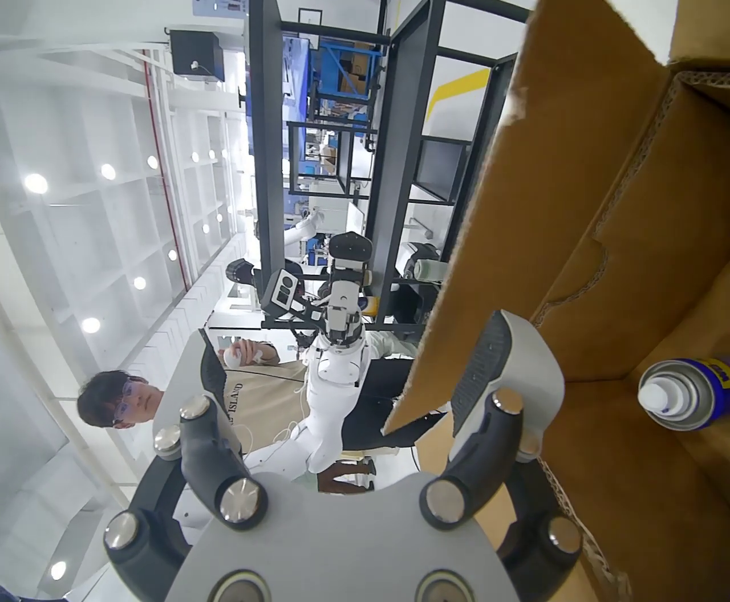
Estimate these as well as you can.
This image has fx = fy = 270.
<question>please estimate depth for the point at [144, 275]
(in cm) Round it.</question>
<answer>Roughly 430 centimetres.</answer>
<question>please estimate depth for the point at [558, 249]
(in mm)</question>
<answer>Depth: 160 millimetres.</answer>
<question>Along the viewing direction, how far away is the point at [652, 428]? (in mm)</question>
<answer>I'd estimate 216 millimetres.</answer>
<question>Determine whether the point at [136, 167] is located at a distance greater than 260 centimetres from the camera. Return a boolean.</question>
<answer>true</answer>
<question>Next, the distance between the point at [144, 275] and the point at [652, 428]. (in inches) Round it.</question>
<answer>That's roughly 216 inches.</answer>
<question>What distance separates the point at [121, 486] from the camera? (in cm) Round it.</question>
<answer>Close to 339 centimetres.</answer>
